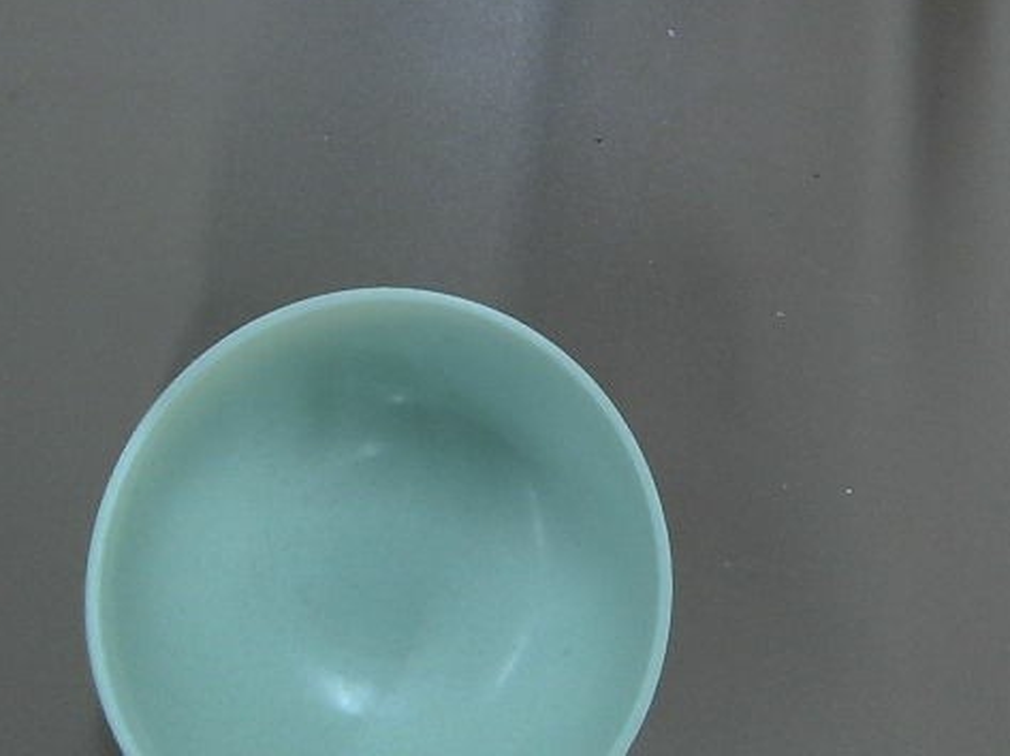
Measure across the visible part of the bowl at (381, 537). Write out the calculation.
Actual size ≈ 13.2 cm
Edges: (97, 522), (663, 522)
Size in the image = 663 - 97 = 566 px
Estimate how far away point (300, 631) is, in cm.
27.2
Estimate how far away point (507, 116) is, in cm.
31.2
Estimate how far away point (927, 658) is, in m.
0.28
